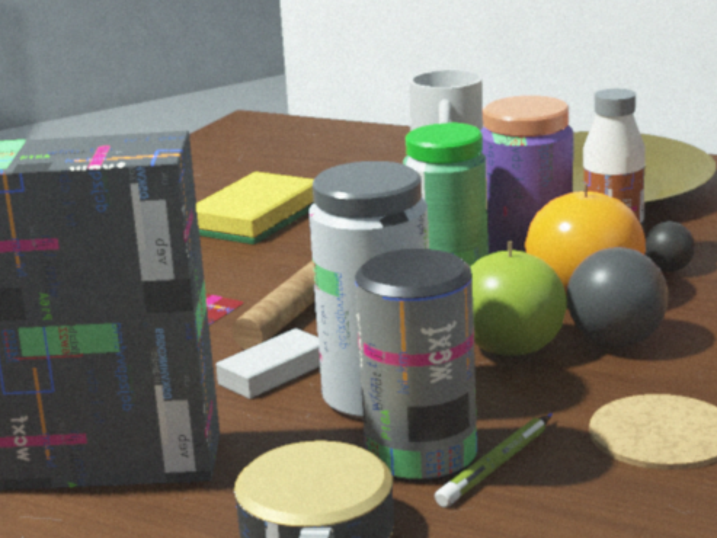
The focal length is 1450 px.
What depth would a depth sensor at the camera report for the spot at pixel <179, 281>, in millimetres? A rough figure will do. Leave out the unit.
799
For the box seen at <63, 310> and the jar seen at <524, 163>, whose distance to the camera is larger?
jar
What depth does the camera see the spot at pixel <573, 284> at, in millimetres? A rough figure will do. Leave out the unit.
973
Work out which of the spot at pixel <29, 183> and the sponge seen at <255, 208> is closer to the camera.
spot at pixel <29, 183>
